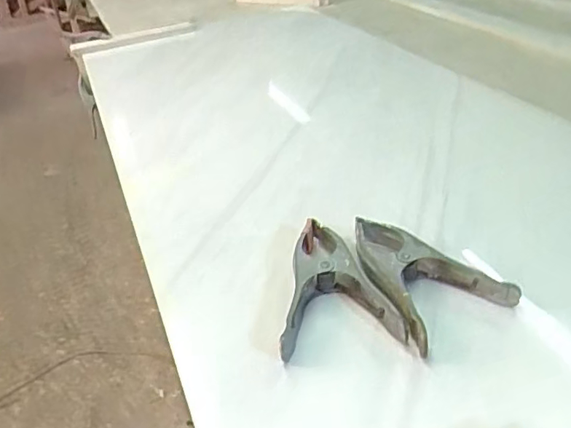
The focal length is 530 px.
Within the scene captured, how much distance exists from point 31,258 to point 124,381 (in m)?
0.810

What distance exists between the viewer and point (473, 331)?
1.433ft

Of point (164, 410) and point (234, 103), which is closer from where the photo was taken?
point (234, 103)

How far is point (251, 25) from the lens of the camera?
1.198 meters

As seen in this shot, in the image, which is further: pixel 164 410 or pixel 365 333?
pixel 164 410

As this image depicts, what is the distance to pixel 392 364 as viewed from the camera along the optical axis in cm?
42.6

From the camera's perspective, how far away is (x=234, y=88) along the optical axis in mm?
974

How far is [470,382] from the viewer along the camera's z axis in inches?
15.72

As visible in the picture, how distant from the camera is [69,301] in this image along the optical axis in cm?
187.1

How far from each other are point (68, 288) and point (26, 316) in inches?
6.43

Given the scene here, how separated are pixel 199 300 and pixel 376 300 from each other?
0.170m

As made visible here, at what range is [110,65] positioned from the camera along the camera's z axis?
1.246 m

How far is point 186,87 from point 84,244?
1327 millimetres

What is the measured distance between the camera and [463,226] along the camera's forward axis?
615 millimetres

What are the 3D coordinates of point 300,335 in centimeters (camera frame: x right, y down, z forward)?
(1.3, 10.4, 45.8)

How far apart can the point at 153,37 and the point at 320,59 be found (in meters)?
0.532

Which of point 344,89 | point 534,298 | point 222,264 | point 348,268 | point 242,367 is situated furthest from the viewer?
point 344,89

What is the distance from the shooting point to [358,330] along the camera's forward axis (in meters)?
0.457

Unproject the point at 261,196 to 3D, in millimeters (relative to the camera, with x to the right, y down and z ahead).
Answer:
(-30, -21, 669)

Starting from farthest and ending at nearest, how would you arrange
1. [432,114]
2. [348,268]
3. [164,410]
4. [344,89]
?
[164,410] → [344,89] → [432,114] → [348,268]

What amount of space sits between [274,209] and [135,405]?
1099 millimetres

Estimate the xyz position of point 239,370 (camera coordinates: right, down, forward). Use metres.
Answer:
(-0.038, 0.129, 0.436)

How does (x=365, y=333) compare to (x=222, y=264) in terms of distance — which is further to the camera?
(x=222, y=264)
